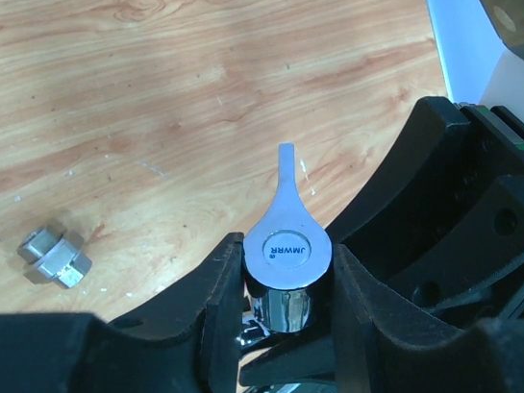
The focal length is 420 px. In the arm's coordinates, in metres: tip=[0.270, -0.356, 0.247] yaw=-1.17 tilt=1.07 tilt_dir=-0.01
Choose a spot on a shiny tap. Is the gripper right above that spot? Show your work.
Shiny tap: pixel (287, 253)
Where the gripper would land: (289, 251)
Error right in the image ≈ -0.012 m
Error up in the image ≈ 0.001 m
Image right, in the arm's axes = (cos(yaw), sin(yaw)) = (cos(-1.17), sin(-1.17)) = (0.390, -0.921)
Image up, in the arm's axes = (-sin(yaw), cos(yaw)) = (0.921, 0.390)
Move = error right * image right + error up * image up = -0.012 * (0.390, -0.921) + 0.001 * (0.921, 0.390) = (-0.004, 0.011) m
Goal = tip + move = (0.270, -0.356) + (-0.004, 0.011) = (0.266, -0.345) m
Distance to move = sqrt((-0.004)^2 + 0.011^2) = 0.012 m
Lined up (within 0.02 m)? 0.012 < 0.02, so yes
